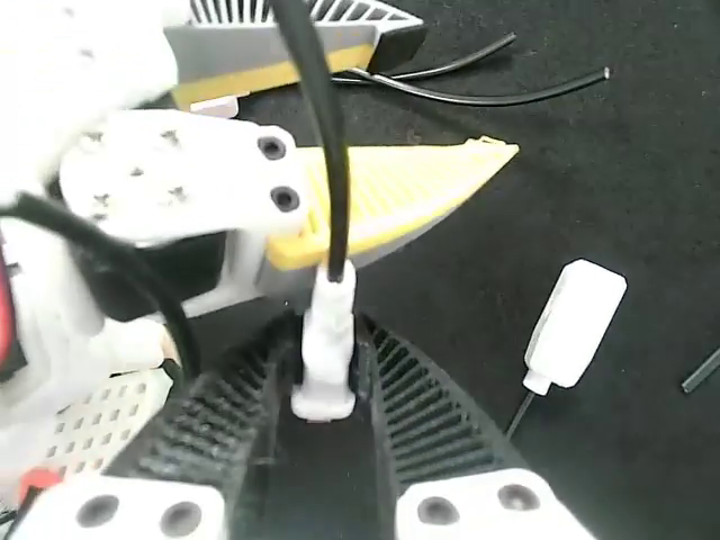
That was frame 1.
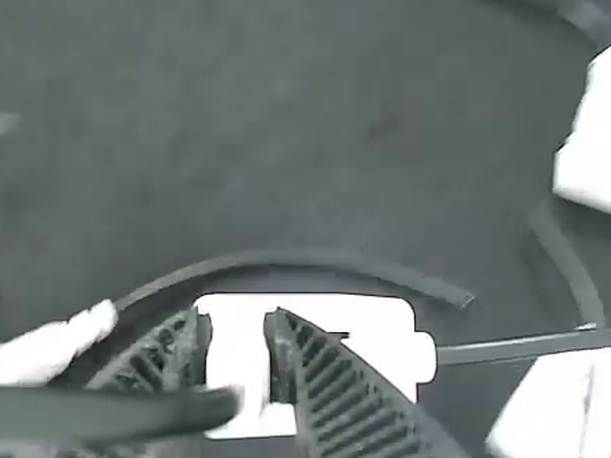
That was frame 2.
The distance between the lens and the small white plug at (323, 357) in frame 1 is 12 cm.
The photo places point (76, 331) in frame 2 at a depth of 20 cm.
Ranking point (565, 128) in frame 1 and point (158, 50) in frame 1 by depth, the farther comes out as point (565, 128) in frame 1.
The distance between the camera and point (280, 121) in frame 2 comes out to 25 cm.
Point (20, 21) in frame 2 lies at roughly 25 cm from the camera.
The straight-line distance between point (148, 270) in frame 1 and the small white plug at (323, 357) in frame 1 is 5 cm.
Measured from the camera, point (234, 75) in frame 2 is 26 cm away.
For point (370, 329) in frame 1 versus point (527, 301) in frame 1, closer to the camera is point (370, 329) in frame 1.
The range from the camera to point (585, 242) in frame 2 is 25 cm.
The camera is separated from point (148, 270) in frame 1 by 8 cm.
